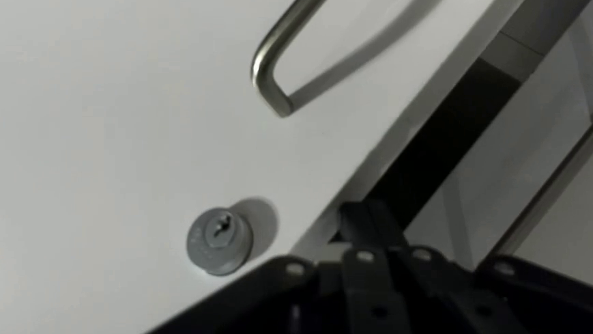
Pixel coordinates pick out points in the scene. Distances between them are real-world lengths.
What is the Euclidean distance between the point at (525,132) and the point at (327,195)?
14.3 cm
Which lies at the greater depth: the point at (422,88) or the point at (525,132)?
The point at (525,132)
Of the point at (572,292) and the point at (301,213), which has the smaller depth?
The point at (572,292)
